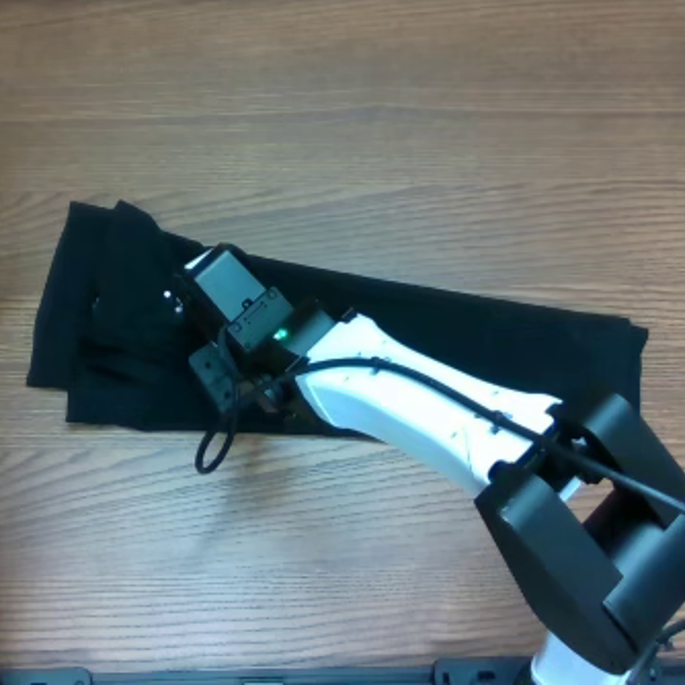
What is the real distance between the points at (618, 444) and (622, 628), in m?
0.091
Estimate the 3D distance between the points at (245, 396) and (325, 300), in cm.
18.7
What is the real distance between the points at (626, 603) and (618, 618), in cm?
0.8
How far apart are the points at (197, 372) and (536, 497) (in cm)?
39.5
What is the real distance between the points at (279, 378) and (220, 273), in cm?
9.9
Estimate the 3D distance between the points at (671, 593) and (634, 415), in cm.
9.2
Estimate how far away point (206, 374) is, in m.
0.809
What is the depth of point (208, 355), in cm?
81.0
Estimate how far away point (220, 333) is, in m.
0.715
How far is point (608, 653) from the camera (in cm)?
46.7
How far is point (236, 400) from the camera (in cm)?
81.3
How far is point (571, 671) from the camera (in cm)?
61.4
